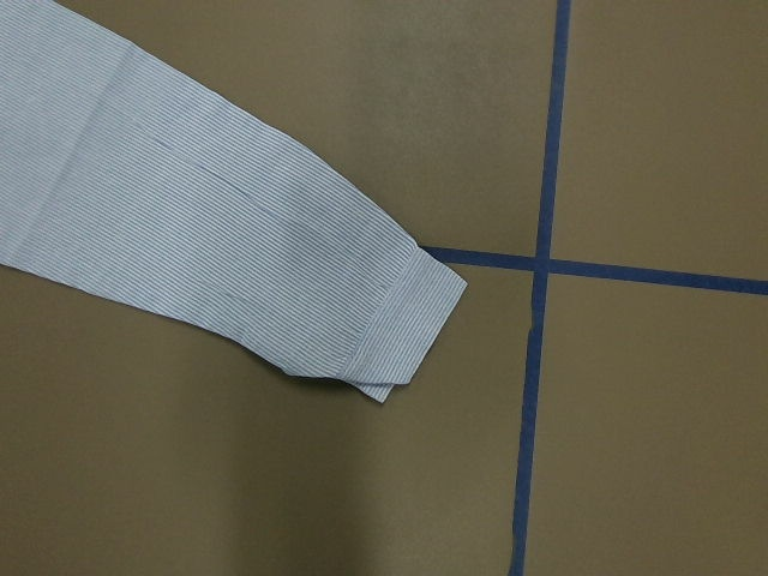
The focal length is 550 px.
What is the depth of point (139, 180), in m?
0.395
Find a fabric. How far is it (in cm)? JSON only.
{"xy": [150, 197], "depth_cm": 39.4}
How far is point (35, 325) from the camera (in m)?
0.386
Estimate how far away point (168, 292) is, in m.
0.386
